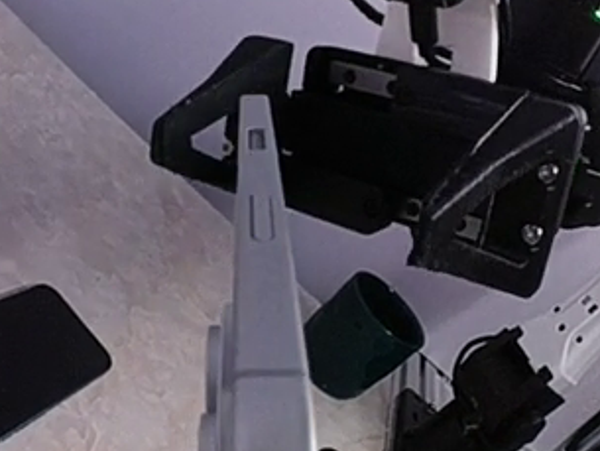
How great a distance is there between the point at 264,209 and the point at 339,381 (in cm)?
51.9

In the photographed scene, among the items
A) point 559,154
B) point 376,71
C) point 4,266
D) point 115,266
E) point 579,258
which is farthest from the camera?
point 579,258

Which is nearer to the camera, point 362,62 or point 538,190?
point 538,190

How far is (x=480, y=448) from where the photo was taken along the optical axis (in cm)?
56.6

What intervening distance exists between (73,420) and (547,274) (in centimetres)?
57.8

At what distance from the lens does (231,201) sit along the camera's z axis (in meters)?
0.758

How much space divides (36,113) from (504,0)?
460mm

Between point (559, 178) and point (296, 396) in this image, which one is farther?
point (559, 178)

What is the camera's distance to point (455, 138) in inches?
9.57

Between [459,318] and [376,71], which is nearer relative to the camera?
[376,71]

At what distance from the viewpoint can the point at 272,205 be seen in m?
0.102

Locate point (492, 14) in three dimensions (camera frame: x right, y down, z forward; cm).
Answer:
(7.4, -7.7, 24.7)

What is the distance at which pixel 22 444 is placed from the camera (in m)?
0.335

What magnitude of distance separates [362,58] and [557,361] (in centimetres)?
36.9

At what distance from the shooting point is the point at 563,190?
0.719ft

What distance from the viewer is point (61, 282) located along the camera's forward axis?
0.456 metres

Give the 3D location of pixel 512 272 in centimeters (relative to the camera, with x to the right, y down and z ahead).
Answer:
(7.2, 1.7, 22.9)

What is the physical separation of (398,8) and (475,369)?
0.394 metres

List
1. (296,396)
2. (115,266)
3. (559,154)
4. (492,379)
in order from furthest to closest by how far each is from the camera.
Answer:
(492,379) > (115,266) > (559,154) > (296,396)

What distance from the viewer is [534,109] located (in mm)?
215

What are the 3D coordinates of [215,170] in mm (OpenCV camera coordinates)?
(-28, -18, 232)

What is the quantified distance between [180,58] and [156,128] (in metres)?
0.568

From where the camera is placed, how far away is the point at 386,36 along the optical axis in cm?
27.3
